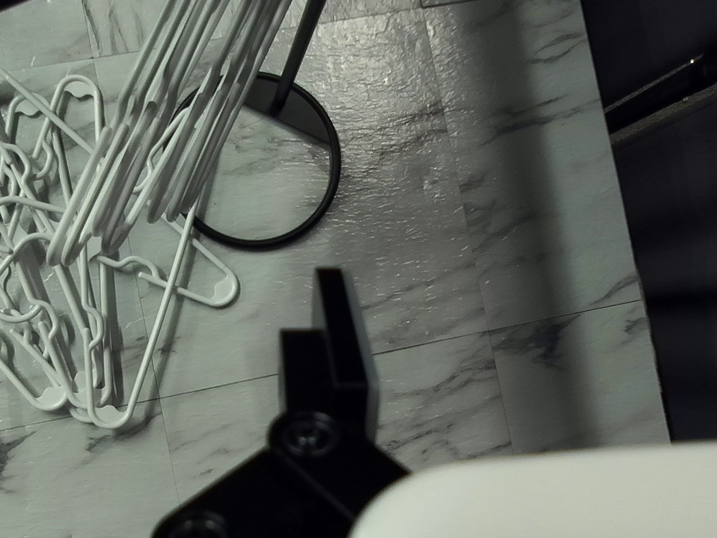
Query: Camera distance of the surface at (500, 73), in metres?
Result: 0.726 m
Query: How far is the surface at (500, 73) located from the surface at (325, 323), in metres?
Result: 0.647 m
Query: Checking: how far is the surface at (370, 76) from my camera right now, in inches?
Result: 27.3 in
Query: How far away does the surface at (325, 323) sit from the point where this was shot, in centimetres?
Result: 12.4 cm
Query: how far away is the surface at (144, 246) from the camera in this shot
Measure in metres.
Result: 0.622 m
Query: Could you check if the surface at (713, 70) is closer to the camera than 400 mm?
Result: no
